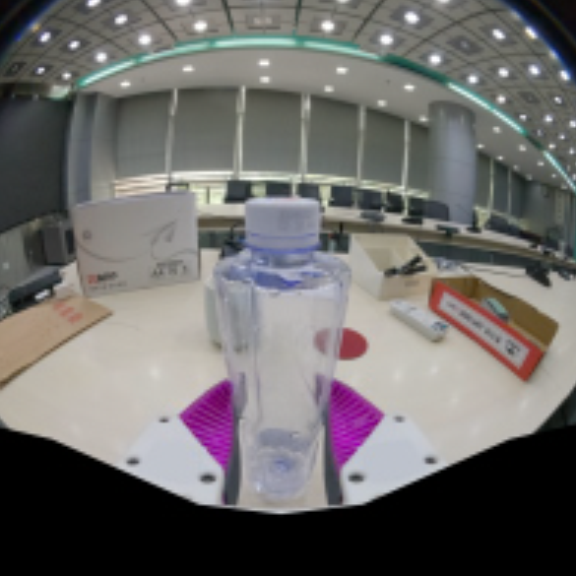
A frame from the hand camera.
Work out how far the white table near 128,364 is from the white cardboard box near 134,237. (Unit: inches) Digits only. 12.3
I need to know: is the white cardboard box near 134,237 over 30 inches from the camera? No
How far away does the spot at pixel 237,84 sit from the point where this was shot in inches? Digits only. 146.5
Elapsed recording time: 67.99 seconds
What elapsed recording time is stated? The stated elapsed recording time is 67.99 seconds.
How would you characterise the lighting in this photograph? The room is brightly lit by numerous ceiling lights.
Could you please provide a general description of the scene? The photo shows a large meeting room with rows of chairs, covered windows and many ceiling lights. In the foreground, a gripper with purple ribbed pads is positioned around a clear plastic bottle. Boxes and other small items rest on the pale table behind it.
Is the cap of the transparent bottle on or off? It is on.
